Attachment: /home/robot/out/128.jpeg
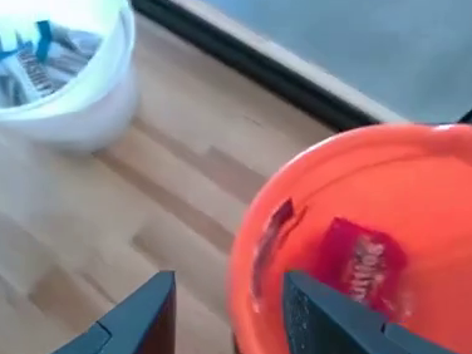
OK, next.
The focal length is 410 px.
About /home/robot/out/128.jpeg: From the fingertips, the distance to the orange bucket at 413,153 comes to 157 millimetres.
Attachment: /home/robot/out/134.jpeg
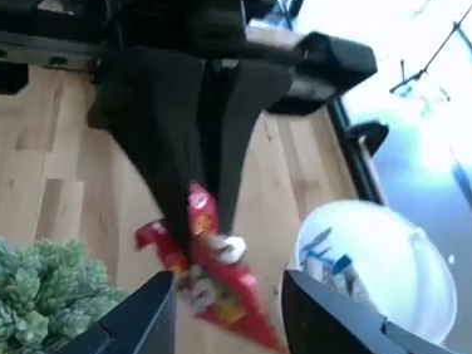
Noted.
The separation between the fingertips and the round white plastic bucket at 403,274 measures 350 millimetres.
